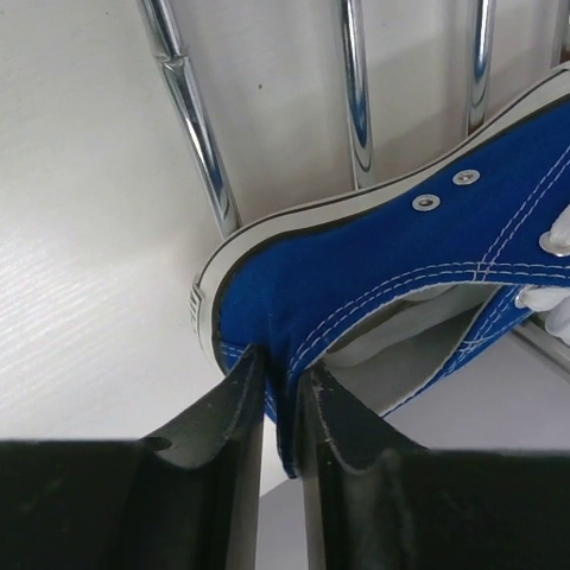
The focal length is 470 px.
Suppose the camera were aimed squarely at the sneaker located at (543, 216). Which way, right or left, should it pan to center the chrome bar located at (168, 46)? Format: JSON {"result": "left"}
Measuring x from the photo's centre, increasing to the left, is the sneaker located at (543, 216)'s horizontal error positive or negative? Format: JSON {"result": "negative"}
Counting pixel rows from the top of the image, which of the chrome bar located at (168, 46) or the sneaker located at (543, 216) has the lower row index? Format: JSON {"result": "the chrome bar"}
